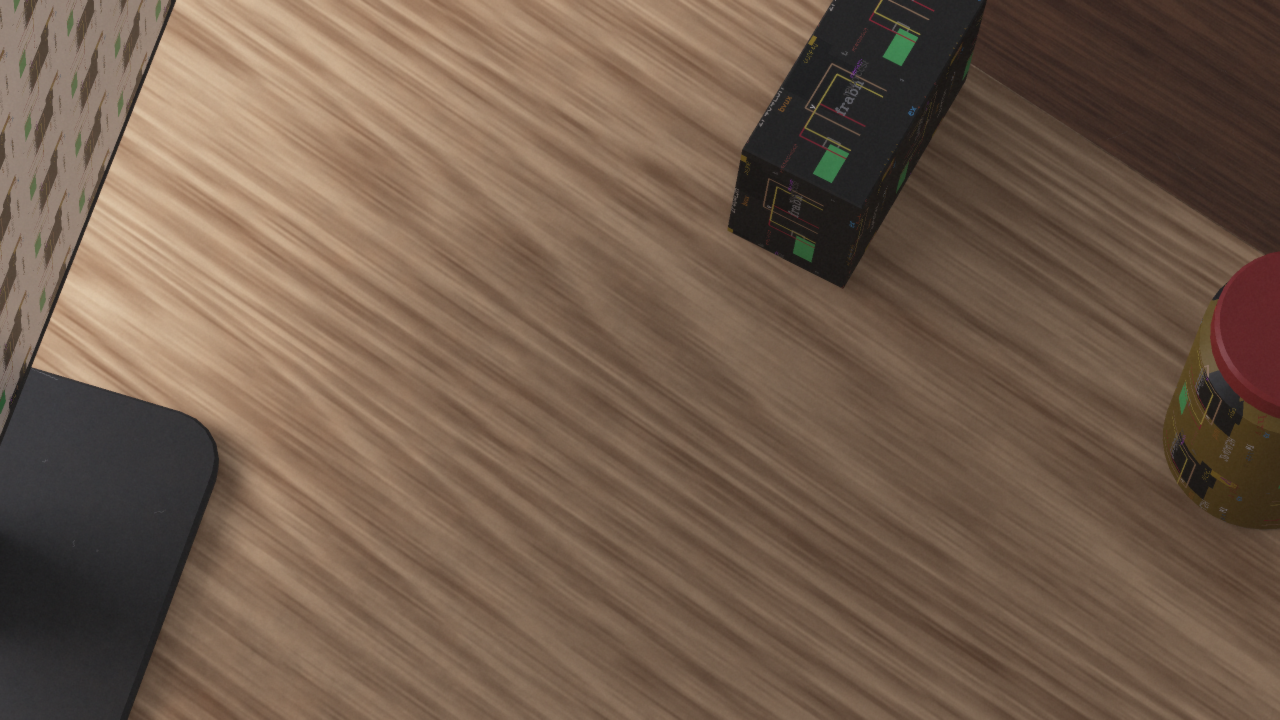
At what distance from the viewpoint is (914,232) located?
7.630 feet

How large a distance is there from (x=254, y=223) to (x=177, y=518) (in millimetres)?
161

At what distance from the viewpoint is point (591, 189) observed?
2.324 metres

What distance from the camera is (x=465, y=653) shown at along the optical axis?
2213 millimetres

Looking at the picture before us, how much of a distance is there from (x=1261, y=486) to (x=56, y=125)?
0.575 metres

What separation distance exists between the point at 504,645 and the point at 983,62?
3.515 ft

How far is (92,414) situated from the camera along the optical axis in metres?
2.242

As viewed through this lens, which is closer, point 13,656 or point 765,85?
point 13,656

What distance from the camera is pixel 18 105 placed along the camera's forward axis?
77.46 inches

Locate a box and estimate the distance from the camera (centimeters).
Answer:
(851, 128), 225.5 centimeters

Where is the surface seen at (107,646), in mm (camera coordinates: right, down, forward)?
(-239, 128, 2191)

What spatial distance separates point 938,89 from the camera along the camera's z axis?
7.502 feet

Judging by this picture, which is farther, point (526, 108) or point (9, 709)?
point (526, 108)

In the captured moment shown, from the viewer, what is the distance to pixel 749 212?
2293mm

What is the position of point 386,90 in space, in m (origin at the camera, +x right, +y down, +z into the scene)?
(-0.121, -0.129, 2.340)

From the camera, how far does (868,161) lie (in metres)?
2.247

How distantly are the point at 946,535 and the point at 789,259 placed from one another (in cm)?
15.7
